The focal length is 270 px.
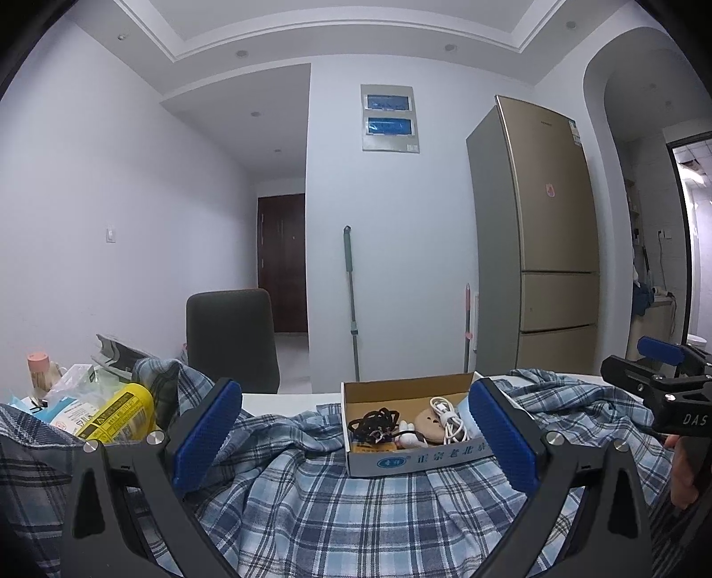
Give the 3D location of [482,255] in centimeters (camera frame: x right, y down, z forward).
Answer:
(68.9, -24.2, 135.9)

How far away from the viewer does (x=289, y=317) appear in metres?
4.126

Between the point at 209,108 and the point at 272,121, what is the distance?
0.676 metres

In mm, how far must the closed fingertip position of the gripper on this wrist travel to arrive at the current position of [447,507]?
200

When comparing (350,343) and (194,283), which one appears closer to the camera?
(350,343)

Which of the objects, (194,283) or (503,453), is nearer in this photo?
(503,453)

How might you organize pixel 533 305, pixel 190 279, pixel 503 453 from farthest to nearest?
1. pixel 190 279
2. pixel 533 305
3. pixel 503 453

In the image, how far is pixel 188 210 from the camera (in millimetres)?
2127

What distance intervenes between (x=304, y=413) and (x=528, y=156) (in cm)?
124.8

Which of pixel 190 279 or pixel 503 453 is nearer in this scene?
pixel 503 453

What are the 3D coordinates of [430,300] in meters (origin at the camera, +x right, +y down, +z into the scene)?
(0.409, 0.002, 1.464)

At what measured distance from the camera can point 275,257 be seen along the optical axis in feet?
13.322

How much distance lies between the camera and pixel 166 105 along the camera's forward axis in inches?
55.18

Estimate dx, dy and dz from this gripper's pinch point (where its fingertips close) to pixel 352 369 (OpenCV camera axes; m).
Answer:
(-0.016, 0.353, 1.369)

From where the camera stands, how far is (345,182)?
4.622 feet

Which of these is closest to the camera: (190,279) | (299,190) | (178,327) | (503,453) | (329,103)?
(503,453)

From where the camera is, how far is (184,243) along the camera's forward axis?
211.8cm

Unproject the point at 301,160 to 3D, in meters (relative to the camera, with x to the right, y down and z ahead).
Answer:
(-0.748, -1.915, 3.363)

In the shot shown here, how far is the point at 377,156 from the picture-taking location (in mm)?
1391

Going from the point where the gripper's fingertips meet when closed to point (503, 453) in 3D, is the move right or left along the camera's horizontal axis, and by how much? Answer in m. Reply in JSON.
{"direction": "right", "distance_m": 0.052}

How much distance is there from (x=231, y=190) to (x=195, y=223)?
3.336 feet

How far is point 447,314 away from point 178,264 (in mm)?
2201

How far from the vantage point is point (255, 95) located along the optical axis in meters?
1.669

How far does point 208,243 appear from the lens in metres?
2.601

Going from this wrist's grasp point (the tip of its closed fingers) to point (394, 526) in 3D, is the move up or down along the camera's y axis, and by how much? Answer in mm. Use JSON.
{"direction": "down", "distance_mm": 173}

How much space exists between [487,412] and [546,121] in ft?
4.803

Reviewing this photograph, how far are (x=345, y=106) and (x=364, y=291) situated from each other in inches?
44.62
